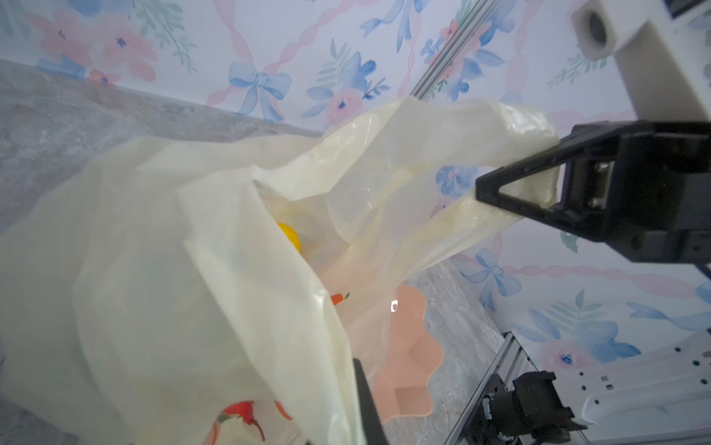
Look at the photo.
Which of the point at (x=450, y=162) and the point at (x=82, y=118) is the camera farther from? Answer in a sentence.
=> I think the point at (x=82, y=118).
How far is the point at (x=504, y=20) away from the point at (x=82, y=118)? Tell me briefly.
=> roughly 38.0 inches
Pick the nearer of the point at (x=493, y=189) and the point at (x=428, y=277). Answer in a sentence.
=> The closer one is the point at (x=493, y=189).
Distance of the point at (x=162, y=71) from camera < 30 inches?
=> Yep
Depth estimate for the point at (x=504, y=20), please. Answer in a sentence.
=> It's roughly 27.3 inches from the lens.
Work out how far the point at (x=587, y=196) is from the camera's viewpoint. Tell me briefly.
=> Close to 6.4 inches.
